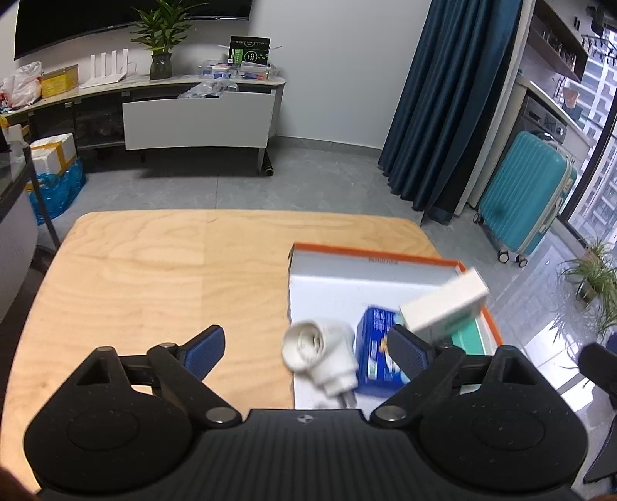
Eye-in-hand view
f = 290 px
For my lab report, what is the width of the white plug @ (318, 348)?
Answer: roughly 5.4 cm
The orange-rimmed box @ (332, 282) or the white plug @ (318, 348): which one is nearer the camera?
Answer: the white plug
